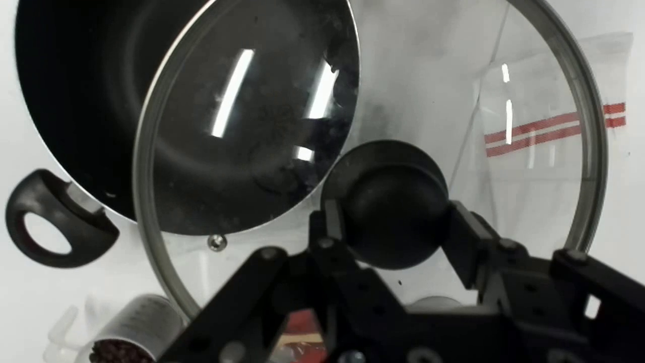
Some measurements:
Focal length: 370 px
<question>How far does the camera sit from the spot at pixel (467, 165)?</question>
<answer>I'd say 39.0 cm.</answer>
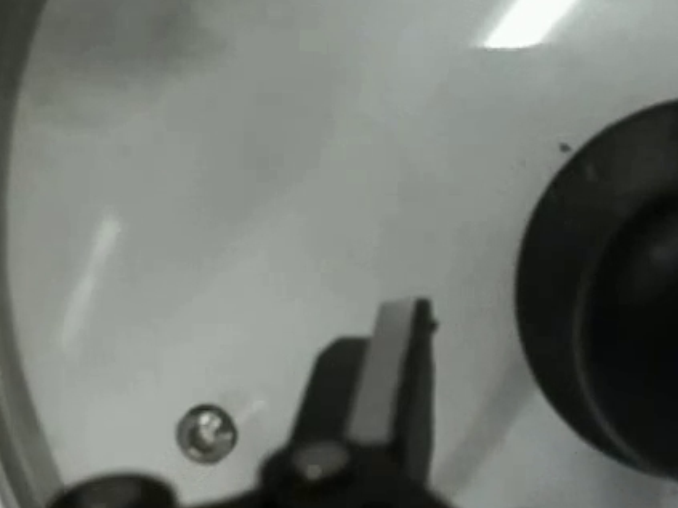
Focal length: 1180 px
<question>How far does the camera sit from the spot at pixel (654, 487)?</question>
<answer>I'd say 21.5 cm.</answer>
